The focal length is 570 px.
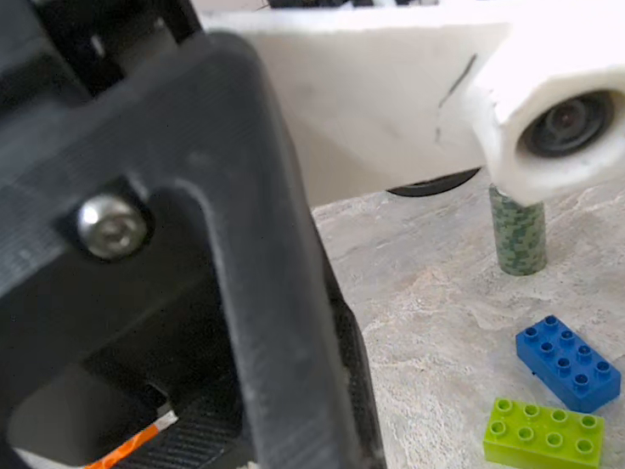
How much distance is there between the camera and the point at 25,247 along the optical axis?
0.07 m

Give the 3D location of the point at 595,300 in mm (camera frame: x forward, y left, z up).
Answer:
(416, -218, -48)

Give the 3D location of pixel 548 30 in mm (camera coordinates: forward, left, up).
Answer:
(91, -38, 30)

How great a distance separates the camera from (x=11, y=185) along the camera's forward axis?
67 mm

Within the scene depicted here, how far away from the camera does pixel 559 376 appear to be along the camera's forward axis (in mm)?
353

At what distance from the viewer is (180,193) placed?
68 millimetres

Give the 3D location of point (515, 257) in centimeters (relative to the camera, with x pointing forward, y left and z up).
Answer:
(44.9, -16.6, -1.8)

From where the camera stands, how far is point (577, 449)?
30.5 centimetres

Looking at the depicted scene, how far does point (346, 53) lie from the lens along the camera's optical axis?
90mm

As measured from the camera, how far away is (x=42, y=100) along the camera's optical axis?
72 millimetres

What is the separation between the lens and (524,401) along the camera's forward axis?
1.130 ft

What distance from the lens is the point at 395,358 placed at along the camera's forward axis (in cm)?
43.4
